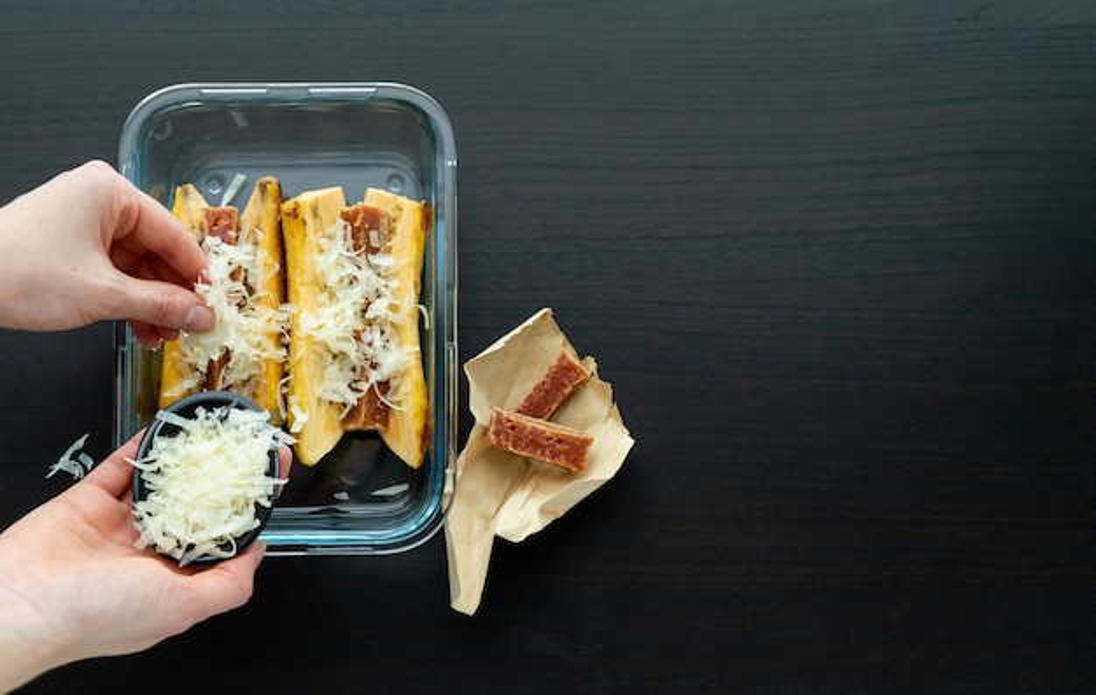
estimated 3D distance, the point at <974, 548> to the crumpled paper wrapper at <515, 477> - 237 millimetres
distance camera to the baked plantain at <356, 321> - 719 millimetres
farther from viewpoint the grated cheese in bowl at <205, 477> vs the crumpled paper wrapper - the crumpled paper wrapper
